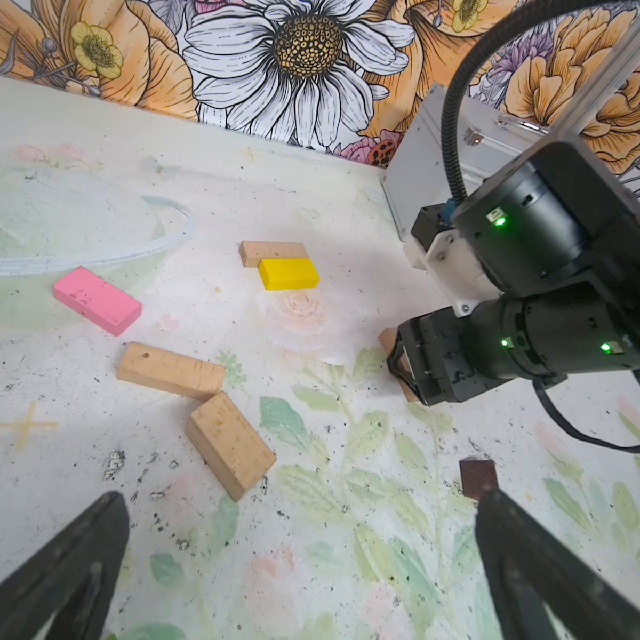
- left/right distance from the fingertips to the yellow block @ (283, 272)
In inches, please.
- Left: 0.7 in.
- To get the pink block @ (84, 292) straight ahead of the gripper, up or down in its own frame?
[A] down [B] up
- [A]
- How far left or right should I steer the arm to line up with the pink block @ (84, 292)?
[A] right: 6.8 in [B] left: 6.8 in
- [B]
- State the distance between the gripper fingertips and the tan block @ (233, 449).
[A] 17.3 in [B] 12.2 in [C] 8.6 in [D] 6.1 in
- [D]
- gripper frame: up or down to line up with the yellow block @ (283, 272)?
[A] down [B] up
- [A]
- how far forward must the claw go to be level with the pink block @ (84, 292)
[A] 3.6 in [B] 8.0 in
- [B]
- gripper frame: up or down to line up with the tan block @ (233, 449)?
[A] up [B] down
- [B]
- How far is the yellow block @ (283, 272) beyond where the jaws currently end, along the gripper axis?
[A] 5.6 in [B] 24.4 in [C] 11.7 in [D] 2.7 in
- [C]
